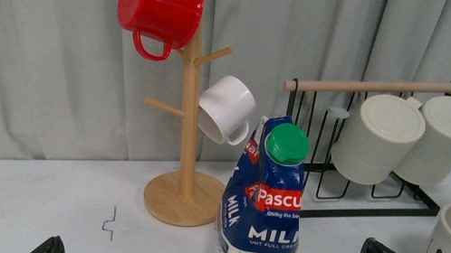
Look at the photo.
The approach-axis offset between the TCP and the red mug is 0.308 meters.
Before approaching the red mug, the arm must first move 0.021 meters to the left and 0.030 meters up.
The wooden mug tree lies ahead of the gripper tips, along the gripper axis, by 0.353 meters.
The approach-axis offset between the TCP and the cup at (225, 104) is 0.363 meters.
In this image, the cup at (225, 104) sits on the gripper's right.
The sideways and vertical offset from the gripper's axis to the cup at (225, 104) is 0.059 meters to the right and 0.095 meters down.
